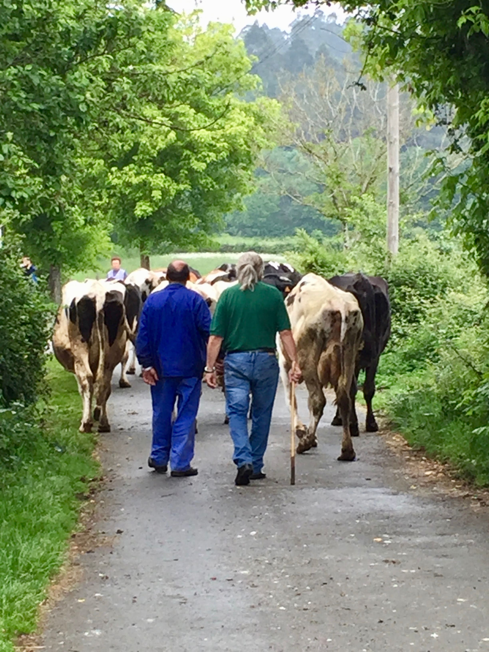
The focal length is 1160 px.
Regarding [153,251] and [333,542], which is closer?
[333,542]

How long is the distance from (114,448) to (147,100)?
24.4 feet

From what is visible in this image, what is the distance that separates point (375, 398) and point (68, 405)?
452cm

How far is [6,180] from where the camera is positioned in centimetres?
1045

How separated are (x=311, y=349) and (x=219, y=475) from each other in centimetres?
192

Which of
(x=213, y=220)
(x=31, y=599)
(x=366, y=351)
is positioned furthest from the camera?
(x=213, y=220)

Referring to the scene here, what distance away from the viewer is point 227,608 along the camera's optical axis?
22.3 feet

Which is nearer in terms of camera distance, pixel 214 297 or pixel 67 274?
pixel 214 297

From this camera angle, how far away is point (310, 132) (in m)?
47.5

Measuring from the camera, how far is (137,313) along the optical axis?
18.0 metres

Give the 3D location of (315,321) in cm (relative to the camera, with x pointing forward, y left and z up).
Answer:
(1245, -77, 5)

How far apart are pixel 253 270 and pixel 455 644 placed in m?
5.66

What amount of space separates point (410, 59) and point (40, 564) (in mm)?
5305

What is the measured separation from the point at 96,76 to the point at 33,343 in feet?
10.7

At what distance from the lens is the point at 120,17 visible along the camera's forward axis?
494 inches

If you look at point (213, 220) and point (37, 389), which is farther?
point (213, 220)

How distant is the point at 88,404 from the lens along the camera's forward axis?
1423 centimetres

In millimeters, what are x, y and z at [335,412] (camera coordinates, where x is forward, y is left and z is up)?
(15734, -1234, -1177)

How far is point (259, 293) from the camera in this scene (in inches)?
440

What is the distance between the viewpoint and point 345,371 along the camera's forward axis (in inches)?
494

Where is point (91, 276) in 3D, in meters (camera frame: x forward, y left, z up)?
(55.12, 7.28, 2.35)

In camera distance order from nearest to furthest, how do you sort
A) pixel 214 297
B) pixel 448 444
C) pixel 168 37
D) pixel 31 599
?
pixel 31 599 < pixel 448 444 < pixel 214 297 < pixel 168 37

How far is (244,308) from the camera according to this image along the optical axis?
11.1 meters
